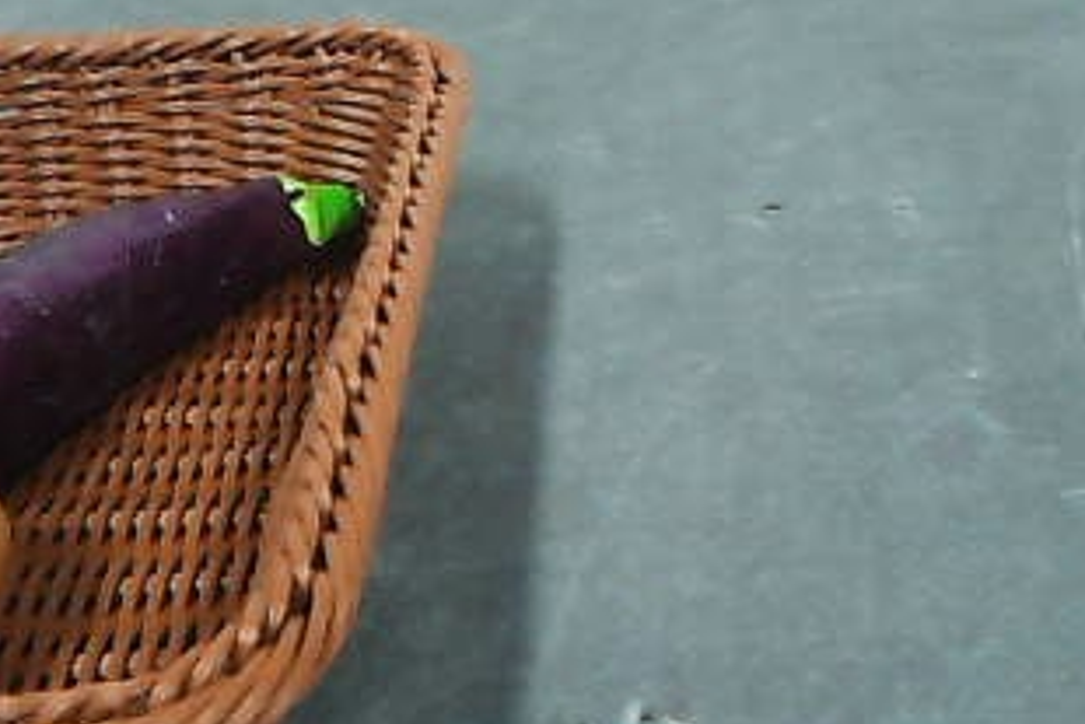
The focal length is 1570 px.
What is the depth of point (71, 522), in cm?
34.2
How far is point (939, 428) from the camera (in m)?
0.386
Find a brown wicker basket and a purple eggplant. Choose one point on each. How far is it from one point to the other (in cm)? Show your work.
Brown wicker basket: at (197, 533), depth ≈ 33.8 cm
Purple eggplant: at (8, 355), depth ≈ 33.2 cm
Difference in the image plane ≈ 5.4 cm
Depth difference = 33.8 - 33.2 = 0.6 cm
Straight-line distance = √(difference in the image plane² + depth difference²) = √(5.4² + 0.6²) = 5.4 cm
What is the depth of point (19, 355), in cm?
33.5
